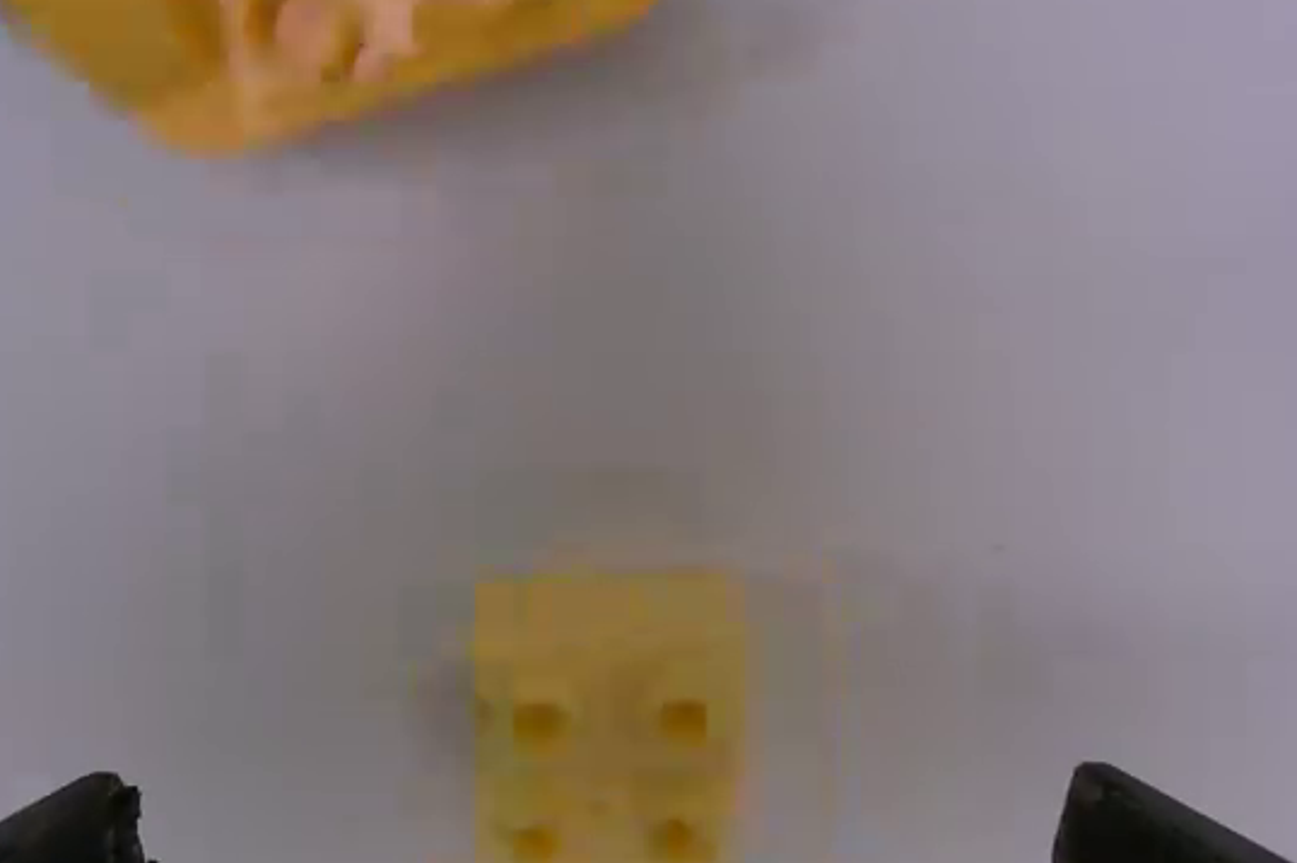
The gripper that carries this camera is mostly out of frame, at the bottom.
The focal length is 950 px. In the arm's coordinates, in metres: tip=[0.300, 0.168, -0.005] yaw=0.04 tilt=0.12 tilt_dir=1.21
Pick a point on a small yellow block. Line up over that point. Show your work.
Small yellow block: pixel (608, 734)
Spot straight below the gripper: (595, 762)
Error right in the image ≈ 0.001 m
Error up in the image ≈ 0.004 m
Image right, in the arm's axes = (cos(yaw), sin(yaw)) = (cos(0.04), sin(0.04)) = (0.999, 0.040)
Image up, in the arm's axes = (-sin(yaw), cos(yaw)) = (-0.040, 0.999)
Move = error right × image right + error up × image up = 0.001 × (0.999, 0.040) + 0.004 × (-0.040, 0.999) = (0.001, 0.004) m
Goal = tip + move = (0.300, 0.168) + (0.001, 0.004) = (0.301, 0.172) m
Length of the move = √(0.001² + 0.004²) = 0.004 m
Already lined up (within 0.02 m)? 0.004 < 0.02, so yes
